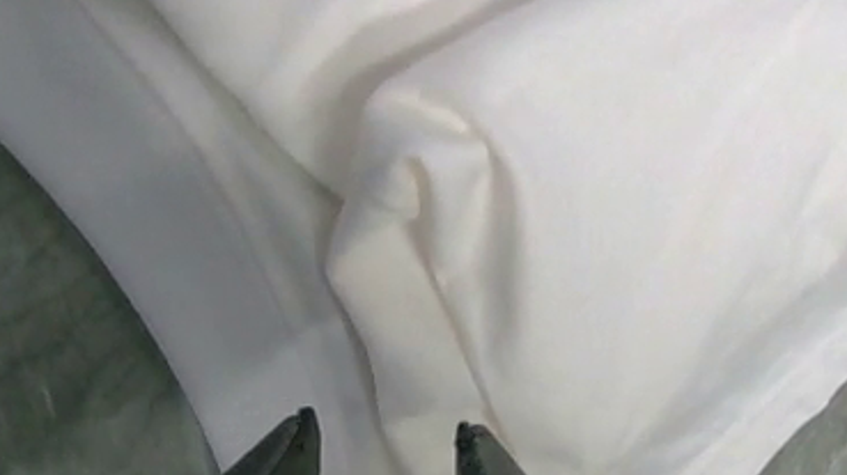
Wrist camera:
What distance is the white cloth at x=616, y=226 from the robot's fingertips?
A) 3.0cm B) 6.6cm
B) 6.6cm
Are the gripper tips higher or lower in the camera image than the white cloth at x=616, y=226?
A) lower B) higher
A) lower
